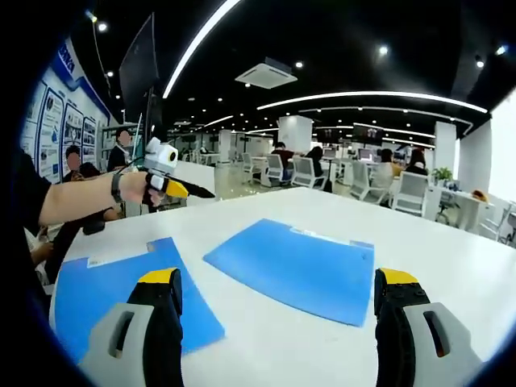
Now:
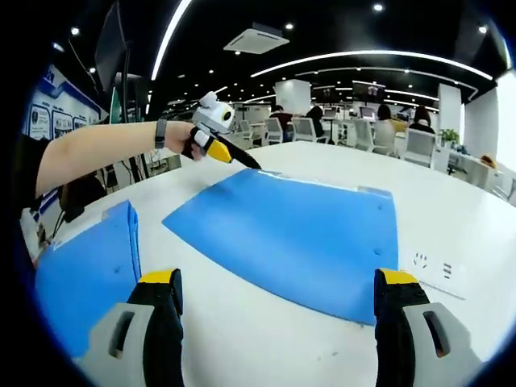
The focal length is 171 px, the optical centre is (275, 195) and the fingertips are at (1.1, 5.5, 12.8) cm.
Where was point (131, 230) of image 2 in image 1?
[177, 262]
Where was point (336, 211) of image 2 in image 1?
[332, 260]
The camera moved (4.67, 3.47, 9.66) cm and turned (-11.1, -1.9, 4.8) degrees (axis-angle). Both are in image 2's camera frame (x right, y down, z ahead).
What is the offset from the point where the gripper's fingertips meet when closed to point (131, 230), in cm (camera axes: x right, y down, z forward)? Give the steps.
In image 1: (177, 262)
Lens distortion: too large to triangulate
Depth ~ 17.6 cm
Right of the camera ~ -20.6 cm
Down from the camera ~ 5.0 cm
Offset = (right, down, depth) - fingertips = (-20.6, 5.0, 17.6) - (1.1, 5.5, 12.8) = (-21.7, -0.5, 4.8) cm
If I closed now, would that point be between the fingertips? no
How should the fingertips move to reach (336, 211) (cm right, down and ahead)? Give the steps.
In image 1: (332, 260)
Lens distortion: small
Without the rotation = (332, 260) rotated by (11.1, 1.9, -4.8) degrees = (339, 220)
Shift in y = 220 - 211 = 9 px, too small to triangulate
Depth ~ 22.8 cm
Right of the camera ~ 8.6 cm
Down from the camera ~ 2.2 cm
Offset = (right, down, depth) - fingertips = (8.6, 2.2, 22.8) - (1.1, 5.5, 12.8) = (7.5, -3.3, 10.0) cm
If I closed now, would that point be between the fingertips? no
